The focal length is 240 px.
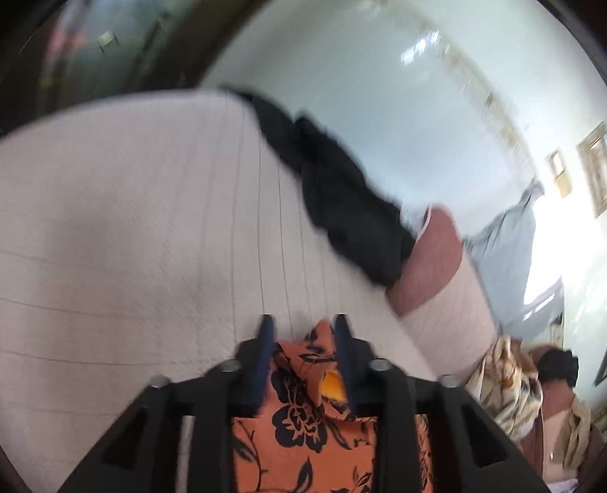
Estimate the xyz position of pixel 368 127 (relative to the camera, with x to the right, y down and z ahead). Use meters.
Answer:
(0.191, -0.351, 0.607)

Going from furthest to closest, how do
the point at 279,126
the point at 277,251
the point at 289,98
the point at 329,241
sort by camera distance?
the point at 289,98
the point at 279,126
the point at 329,241
the point at 277,251

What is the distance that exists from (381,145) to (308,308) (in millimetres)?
559

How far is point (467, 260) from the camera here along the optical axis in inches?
19.31

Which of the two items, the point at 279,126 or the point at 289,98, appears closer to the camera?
the point at 279,126

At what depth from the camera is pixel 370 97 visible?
0.56 metres

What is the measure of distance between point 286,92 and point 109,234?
70.0cm

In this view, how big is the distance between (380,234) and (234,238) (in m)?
0.23

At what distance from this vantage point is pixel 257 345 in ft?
0.29

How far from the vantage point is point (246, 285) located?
0.22m

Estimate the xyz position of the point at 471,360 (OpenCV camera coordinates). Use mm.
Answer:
(478, 312, 475)

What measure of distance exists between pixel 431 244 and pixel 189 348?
49.9cm

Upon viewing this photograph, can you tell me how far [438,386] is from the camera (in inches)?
2.36

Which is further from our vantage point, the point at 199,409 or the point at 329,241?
the point at 329,241

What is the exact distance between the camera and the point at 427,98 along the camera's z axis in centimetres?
49.9

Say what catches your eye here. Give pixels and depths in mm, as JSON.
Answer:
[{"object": "pale quilted bed", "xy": [111, 266], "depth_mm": 129}, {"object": "black garment", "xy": [341, 197], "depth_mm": 356}, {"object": "pink-ended bolster", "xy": [429, 266], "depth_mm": 455}]

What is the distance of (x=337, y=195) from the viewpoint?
358mm

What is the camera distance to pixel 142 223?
0.542ft
